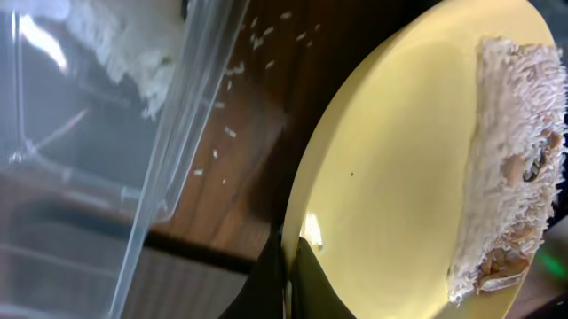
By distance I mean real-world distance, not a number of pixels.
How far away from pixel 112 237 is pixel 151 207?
4.9 cm

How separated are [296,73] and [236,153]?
0.08m

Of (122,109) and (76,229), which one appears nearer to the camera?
(122,109)

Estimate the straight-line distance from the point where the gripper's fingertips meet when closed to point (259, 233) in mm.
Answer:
187

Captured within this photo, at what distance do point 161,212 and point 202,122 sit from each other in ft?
0.33

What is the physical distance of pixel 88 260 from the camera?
0.27 m

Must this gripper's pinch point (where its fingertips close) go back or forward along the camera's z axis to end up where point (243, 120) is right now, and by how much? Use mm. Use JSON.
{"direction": "forward", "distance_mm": 122}

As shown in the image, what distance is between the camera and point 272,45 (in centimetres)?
19.0

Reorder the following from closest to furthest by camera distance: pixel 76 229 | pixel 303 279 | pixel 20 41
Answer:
pixel 303 279 → pixel 20 41 → pixel 76 229

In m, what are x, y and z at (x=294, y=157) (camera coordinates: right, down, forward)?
(0.010, -0.001, 0.234)

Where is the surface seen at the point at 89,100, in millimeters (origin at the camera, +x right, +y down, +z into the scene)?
(-138, -42, 205)

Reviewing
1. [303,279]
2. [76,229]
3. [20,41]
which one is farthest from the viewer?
[76,229]

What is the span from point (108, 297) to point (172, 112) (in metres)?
0.22

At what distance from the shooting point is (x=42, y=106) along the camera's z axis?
0.680 ft

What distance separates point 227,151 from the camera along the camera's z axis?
0.757 feet

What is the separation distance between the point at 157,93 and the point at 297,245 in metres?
0.12

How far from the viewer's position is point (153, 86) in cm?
15.6

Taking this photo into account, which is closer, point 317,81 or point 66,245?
point 317,81

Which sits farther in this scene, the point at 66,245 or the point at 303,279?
the point at 66,245

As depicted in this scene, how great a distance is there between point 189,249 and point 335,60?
8.82 inches

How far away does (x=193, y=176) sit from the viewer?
0.24m

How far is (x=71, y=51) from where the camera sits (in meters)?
0.19

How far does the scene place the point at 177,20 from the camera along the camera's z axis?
15.2 centimetres

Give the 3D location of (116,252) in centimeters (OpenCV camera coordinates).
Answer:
(-15.9, 9.2, 27.6)

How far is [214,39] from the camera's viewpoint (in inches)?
7.16

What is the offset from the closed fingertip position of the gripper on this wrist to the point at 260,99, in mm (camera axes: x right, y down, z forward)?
(-15, -77, 114)

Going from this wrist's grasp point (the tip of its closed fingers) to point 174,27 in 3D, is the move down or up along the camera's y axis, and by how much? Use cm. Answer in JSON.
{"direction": "up", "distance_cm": 10.3}
